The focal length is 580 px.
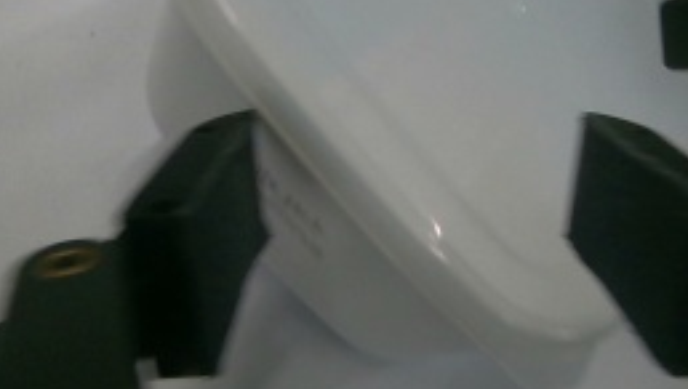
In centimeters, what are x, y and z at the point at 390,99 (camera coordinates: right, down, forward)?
(1.0, -2.0, 11.9)

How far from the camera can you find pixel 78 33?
17.4cm

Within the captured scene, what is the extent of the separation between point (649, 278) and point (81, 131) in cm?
14.1

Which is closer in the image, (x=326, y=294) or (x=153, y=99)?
(x=326, y=294)

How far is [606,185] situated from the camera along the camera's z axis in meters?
0.09

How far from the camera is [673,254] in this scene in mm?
75

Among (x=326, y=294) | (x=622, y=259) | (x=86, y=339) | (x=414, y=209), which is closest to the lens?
(x=86, y=339)

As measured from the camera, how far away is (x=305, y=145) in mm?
100

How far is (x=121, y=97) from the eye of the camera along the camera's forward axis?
0.17 metres

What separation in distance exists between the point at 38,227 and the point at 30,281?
0.08 meters

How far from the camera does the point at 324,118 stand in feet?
0.32

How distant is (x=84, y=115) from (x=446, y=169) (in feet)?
0.34

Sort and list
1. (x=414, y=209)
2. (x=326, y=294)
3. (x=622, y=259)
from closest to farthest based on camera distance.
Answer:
(x=622, y=259) < (x=414, y=209) < (x=326, y=294)

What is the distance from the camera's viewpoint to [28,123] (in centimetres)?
15.6

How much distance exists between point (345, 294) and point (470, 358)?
0.147ft

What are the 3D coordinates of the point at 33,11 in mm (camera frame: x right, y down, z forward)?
(-91, -54, 174)

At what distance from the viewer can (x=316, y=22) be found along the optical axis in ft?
0.39

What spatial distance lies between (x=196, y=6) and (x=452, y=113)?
57mm

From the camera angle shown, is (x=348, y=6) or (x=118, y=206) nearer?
(x=348, y=6)

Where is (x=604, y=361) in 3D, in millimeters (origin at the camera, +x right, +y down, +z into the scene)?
(77, 49, 167)

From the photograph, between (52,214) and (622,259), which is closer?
(622,259)

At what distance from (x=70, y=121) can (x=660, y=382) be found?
0.18 metres

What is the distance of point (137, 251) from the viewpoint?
7.7 centimetres
